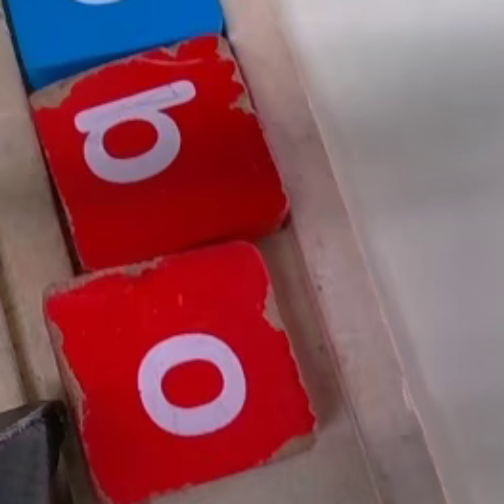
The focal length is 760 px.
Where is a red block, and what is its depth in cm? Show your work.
Position in the image: (173, 347)
Opposite edges: (71, 401), (286, 337)
Size in the image = √((286 − 71)² + (401 − 337)²) = 224 px
Physical size ≈ 2.9 cm
Distance from the camera = focal length × physical size ÷ size in the image = 760 × 2.9 ÷ 224 = 9.8 cm
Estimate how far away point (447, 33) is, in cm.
12.6
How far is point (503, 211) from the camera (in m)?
0.120
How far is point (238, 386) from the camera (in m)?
0.099
